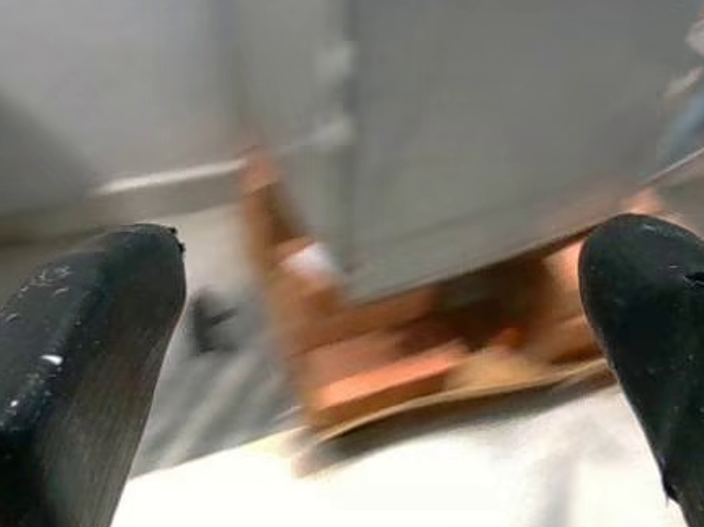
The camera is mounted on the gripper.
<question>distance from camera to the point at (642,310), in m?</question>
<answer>around 0.086 m</answer>
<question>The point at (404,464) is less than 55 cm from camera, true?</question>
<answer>no</answer>
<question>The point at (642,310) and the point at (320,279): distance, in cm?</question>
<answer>around 74.9 cm</answer>
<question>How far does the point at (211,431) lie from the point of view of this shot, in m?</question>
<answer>around 0.915 m</answer>
